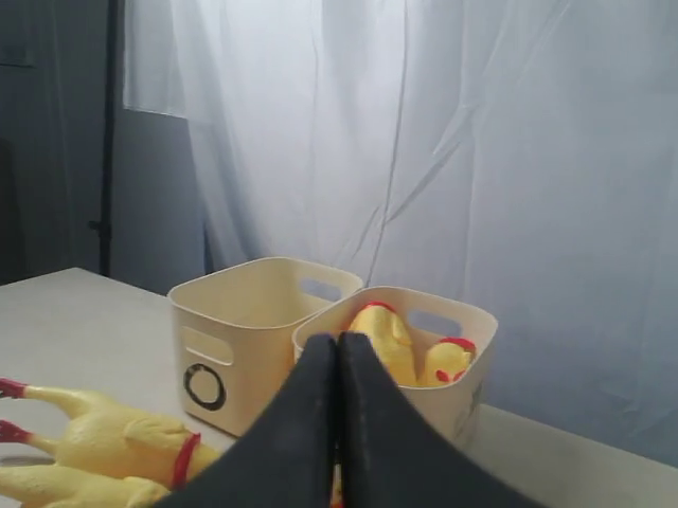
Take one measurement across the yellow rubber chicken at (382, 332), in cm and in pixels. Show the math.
Actual span ≈ 9.9 cm
Opposite edges: (361, 309), (413, 366)
Apparent span = √((413 − 361)² + (366 − 309)²) = 77 px
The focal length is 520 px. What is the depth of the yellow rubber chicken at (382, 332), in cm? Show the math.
Distance from the camera = focal length × actual span ÷ apparent span = 520 × 9.9 ÷ 77 = 66.9 cm
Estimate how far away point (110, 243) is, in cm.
126.8
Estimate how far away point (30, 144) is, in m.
1.50
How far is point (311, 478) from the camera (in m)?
0.07
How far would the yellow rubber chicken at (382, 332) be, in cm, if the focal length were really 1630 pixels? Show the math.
Distance from the camera = focal length × actual span ÷ apparent span = 1630 × 9.9 ÷ 77 = 209.6 cm
